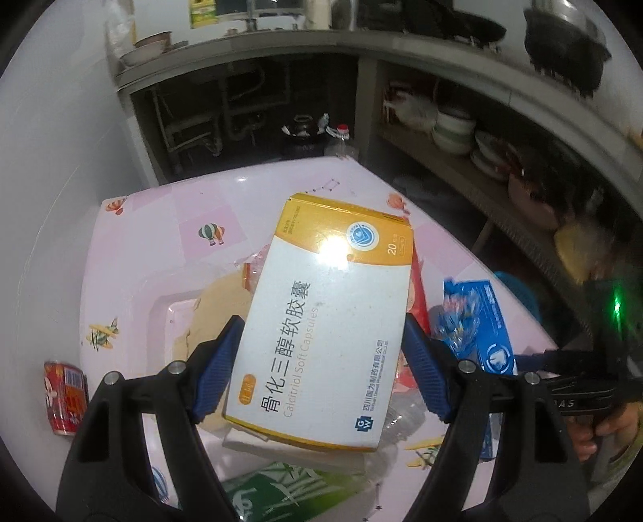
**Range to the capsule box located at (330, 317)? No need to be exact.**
102mm

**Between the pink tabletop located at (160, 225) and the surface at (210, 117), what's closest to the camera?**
the pink tabletop located at (160, 225)

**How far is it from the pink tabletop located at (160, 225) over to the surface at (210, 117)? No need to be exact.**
1151mm

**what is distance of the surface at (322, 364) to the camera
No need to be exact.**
95mm

